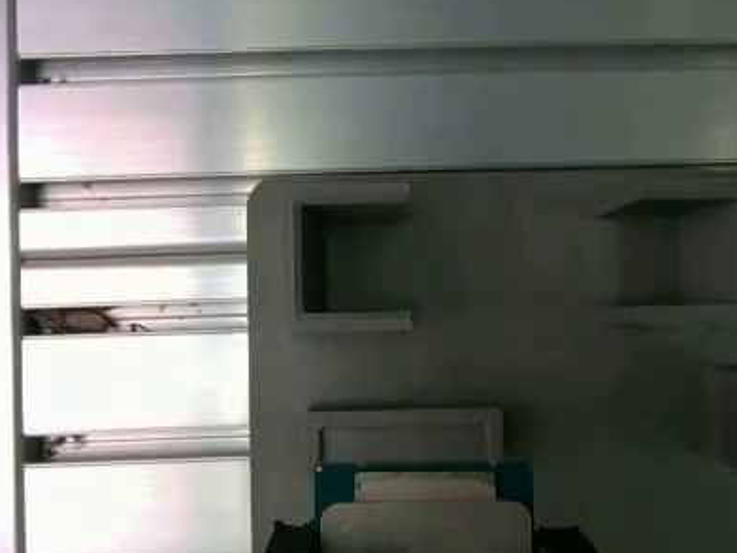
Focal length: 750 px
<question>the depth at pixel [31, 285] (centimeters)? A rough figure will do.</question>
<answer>~24 cm</answer>
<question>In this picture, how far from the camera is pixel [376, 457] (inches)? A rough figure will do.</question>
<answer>~9 in</answer>
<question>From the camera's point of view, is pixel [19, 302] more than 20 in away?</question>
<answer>no</answer>
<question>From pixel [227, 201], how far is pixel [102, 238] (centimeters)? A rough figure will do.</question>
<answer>~4 cm</answer>
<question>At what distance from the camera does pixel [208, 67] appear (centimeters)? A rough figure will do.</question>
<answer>~24 cm</answer>
